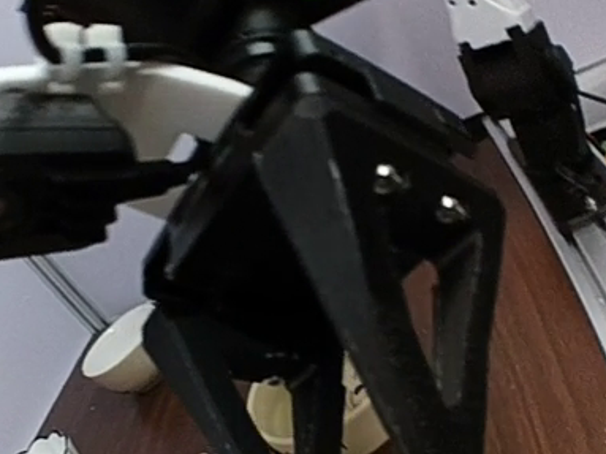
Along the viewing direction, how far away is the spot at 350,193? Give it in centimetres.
10.3
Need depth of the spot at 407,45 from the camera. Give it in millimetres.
647
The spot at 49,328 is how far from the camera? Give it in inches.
32.4
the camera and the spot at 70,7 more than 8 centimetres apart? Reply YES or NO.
YES
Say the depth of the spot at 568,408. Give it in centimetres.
27.9
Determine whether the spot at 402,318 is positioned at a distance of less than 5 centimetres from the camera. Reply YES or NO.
NO
